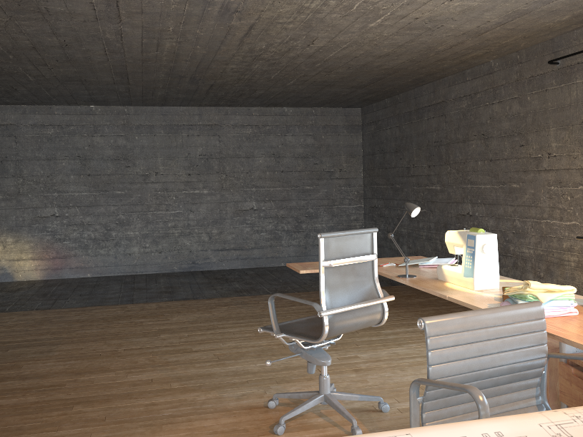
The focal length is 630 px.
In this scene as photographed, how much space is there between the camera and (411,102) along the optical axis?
8.56 m

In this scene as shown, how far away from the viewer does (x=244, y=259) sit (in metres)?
10.2

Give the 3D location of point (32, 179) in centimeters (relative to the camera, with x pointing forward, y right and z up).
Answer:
(946, -384, 59)

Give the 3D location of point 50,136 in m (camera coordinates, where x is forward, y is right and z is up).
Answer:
(9.48, -3.61, 1.24)

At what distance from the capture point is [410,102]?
28.2 feet

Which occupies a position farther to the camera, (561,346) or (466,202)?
(466,202)

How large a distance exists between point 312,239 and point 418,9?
629 cm

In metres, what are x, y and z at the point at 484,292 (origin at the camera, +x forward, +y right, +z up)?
(2.93, 0.89, -0.34)

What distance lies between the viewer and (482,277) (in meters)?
2.99

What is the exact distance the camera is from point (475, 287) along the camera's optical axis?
2.99 meters

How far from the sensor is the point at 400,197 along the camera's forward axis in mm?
9070

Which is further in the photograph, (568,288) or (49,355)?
(49,355)

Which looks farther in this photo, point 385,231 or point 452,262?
point 385,231

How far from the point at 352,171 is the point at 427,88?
2777 millimetres

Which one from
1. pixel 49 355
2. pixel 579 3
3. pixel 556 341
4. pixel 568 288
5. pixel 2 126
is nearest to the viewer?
pixel 568 288

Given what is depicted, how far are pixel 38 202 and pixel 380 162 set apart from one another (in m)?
5.20

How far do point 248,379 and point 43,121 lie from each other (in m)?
6.76

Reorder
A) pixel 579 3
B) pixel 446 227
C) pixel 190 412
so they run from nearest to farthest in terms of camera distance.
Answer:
pixel 190 412 → pixel 579 3 → pixel 446 227

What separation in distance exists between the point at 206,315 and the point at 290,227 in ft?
14.2

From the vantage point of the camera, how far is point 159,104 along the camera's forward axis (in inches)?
375

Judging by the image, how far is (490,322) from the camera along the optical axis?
1.96m

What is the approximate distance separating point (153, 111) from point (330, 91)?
2.94 metres

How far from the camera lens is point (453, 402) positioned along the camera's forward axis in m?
1.94
